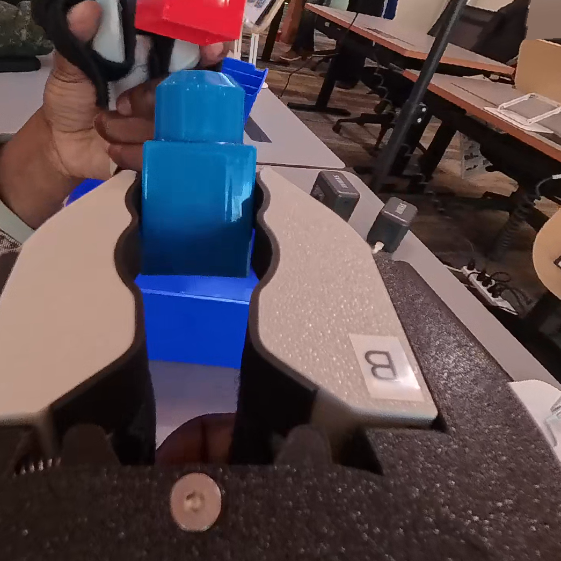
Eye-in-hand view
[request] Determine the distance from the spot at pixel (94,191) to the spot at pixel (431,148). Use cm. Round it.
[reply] Close to 269 centimetres.
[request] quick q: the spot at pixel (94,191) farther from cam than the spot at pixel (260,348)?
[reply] yes
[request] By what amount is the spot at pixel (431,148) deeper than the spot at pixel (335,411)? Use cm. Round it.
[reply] By about 247 centimetres.
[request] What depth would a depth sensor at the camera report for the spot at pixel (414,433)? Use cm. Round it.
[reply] About 7 centimetres from the camera.
